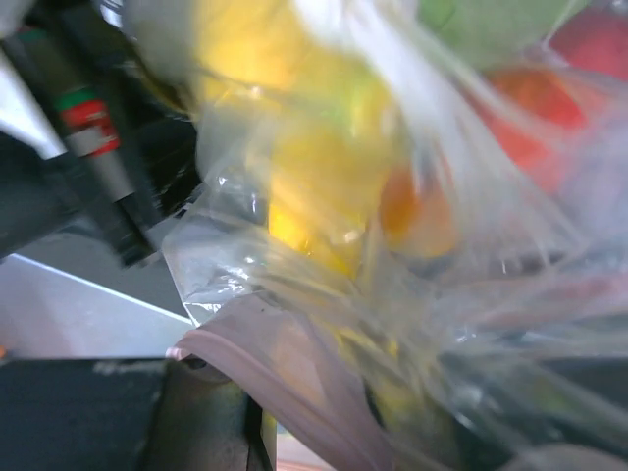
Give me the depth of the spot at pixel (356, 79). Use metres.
0.194 metres
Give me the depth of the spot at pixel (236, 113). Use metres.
0.198 metres
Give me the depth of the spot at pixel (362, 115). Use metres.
0.201 metres
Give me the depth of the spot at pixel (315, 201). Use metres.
0.214 metres
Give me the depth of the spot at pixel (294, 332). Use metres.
0.098 metres
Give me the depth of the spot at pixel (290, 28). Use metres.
0.194 metres
